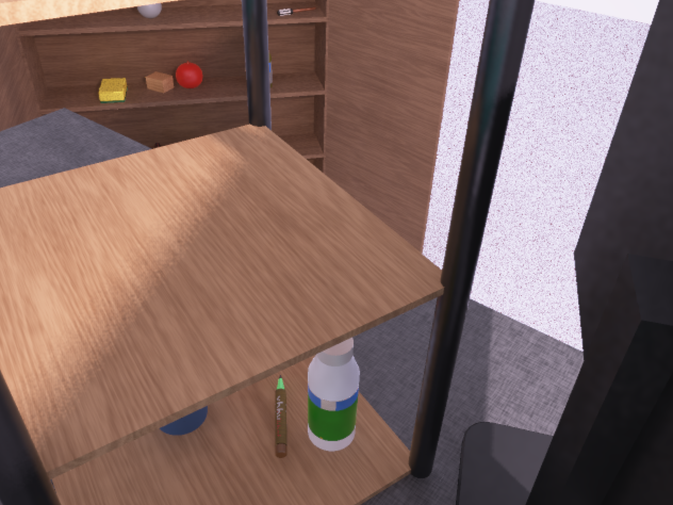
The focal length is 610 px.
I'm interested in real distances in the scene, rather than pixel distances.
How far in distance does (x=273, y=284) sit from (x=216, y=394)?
0.094 metres

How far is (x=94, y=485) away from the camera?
52.0 centimetres

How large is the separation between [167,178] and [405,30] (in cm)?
128.0

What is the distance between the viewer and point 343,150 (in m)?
2.007

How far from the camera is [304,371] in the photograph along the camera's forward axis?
0.625 metres

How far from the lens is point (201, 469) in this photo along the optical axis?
535 mm

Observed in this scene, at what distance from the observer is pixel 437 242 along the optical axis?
6.901 ft

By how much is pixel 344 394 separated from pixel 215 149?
243 millimetres

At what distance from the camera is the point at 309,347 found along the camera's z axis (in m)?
0.363

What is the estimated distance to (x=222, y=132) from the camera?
575 mm

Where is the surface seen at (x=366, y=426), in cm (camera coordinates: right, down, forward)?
(2.8, 16.3, 57.5)

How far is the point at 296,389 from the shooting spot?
60.7 centimetres

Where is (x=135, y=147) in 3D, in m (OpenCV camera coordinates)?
(-0.328, -0.171, 0.994)

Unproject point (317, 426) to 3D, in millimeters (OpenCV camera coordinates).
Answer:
(-16, 152, 537)

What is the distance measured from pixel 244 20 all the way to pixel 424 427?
377 mm

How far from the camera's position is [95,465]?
0.535 metres
